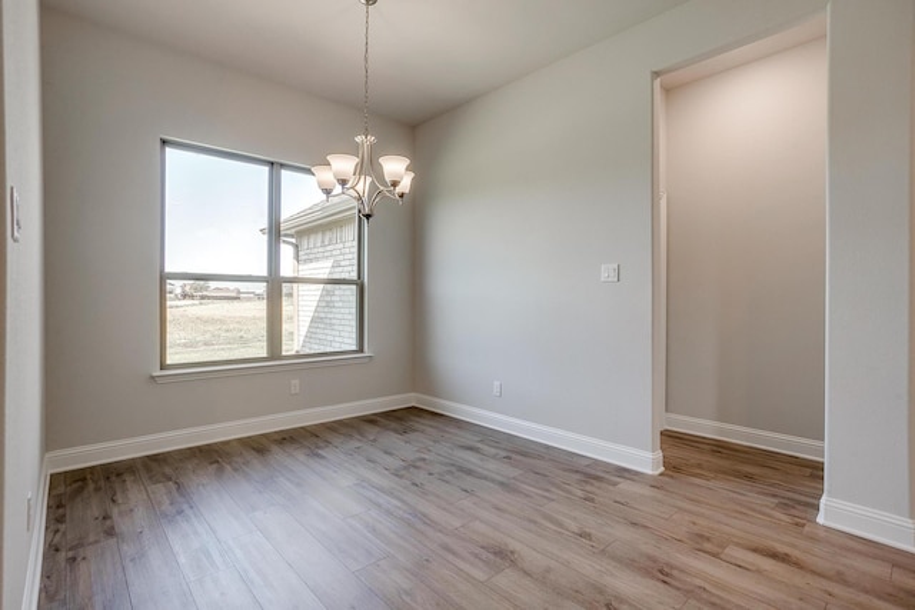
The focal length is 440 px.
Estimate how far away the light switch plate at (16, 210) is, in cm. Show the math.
Edges: (14, 186), (16, 242)
True span ≈ 14.2 cm
Span in pixels = √((16 − 14)² + (242 − 186)²) = 56 px
Distance = focal length × true span / span in pixels = 440 × 14.2 / 56 = 111.6 cm
